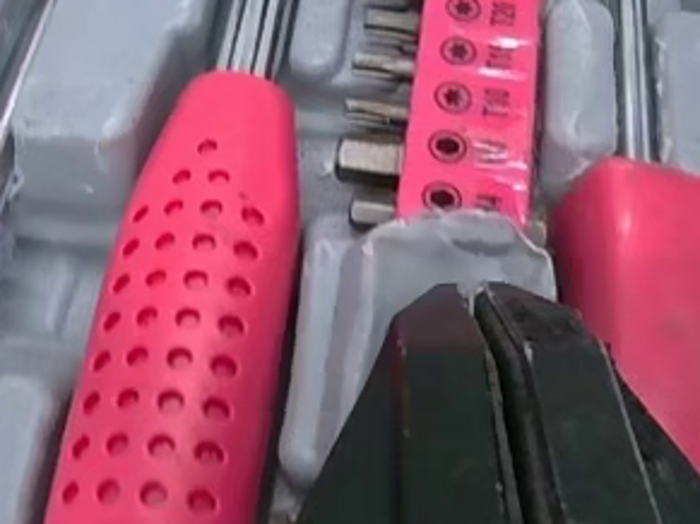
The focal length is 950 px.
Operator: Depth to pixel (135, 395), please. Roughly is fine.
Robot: I'd say 10 centimeters.
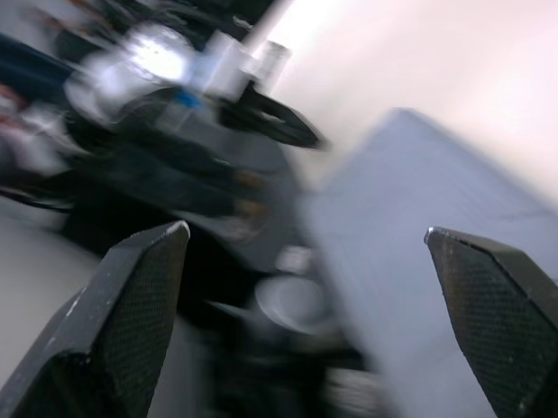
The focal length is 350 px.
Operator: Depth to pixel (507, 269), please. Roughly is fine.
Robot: I'd say 7 centimeters.
